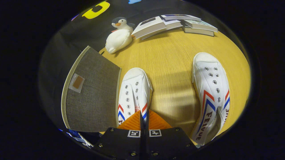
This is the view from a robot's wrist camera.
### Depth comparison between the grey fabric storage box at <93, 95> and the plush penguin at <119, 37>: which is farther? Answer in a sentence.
It's the plush penguin.

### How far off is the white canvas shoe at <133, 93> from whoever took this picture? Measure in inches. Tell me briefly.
Roughly 6.3 inches.

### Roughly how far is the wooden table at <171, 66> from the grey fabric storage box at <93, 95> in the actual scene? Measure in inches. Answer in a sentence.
I'd say 9.1 inches.

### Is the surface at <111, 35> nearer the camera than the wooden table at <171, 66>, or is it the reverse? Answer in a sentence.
The wooden table at <171, 66> sits closer.

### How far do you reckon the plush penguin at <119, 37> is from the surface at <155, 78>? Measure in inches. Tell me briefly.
~12.1 inches

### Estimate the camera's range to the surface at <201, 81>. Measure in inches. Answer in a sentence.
The depth is 4.0 inches.

